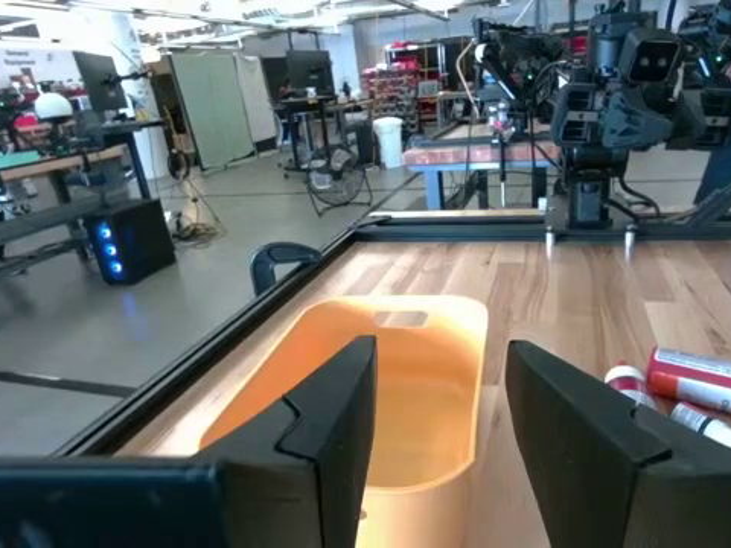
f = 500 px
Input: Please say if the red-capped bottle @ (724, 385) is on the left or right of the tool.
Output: right
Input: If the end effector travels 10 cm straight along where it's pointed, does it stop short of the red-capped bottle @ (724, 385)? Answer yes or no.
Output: yes
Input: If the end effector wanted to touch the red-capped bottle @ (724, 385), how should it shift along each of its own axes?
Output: right by 21.0 cm; down by 13.0 cm; forward by 19.9 cm
